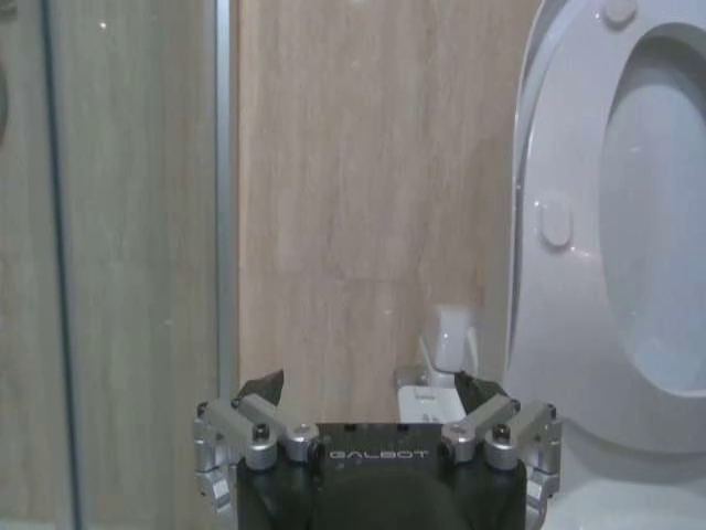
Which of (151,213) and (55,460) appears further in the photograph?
(55,460)

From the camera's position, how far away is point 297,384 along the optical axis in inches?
29.91

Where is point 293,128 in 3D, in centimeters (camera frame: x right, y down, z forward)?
(-12.7, -21.0, 71.4)

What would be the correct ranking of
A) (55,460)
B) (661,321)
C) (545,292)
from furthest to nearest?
(55,460), (661,321), (545,292)

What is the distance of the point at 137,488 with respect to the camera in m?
0.74

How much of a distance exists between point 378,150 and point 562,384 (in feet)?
1.51

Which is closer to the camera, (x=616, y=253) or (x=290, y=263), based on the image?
(x=616, y=253)

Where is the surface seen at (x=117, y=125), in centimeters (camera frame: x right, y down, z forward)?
(-46.6, -20.9, 69.2)

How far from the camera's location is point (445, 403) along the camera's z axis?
516 mm

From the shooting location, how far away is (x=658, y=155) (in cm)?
44.0

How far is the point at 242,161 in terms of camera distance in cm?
72.2

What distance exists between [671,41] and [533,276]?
283 millimetres

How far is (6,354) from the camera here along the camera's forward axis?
0.75 meters

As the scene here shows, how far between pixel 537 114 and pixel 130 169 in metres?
0.71

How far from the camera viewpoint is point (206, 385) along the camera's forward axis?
724 millimetres

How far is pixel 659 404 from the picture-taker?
389mm

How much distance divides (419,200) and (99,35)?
2.169 feet

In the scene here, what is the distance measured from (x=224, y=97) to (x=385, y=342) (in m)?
0.48

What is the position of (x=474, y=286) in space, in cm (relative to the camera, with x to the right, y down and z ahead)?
(24.3, 2.6, 74.9)

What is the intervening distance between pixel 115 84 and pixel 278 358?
1.674 feet

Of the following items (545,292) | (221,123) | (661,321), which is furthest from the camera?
(221,123)

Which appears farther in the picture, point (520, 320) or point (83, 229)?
point (83, 229)

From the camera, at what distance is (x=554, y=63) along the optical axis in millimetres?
404
